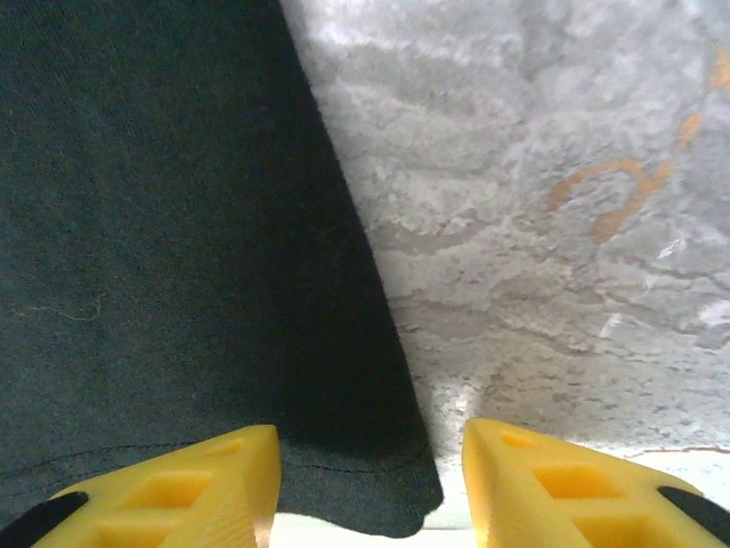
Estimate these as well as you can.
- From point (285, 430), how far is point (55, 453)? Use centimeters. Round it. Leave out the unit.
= 8
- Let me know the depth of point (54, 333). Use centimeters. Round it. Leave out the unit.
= 11
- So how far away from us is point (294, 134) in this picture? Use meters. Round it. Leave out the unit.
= 0.08
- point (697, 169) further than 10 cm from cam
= Nope.
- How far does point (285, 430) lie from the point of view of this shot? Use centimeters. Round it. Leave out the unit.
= 11
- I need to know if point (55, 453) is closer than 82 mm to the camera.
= Nope.
